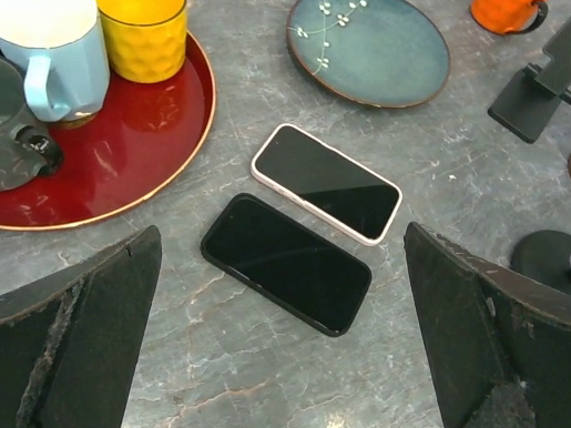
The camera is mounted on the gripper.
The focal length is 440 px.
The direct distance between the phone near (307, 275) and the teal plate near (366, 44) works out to 0.32 m.
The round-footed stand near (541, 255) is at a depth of 0.44 m.
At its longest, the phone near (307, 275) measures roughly 0.15 m.
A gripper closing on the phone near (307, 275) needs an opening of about 0.08 m.
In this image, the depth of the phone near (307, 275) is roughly 0.39 m.
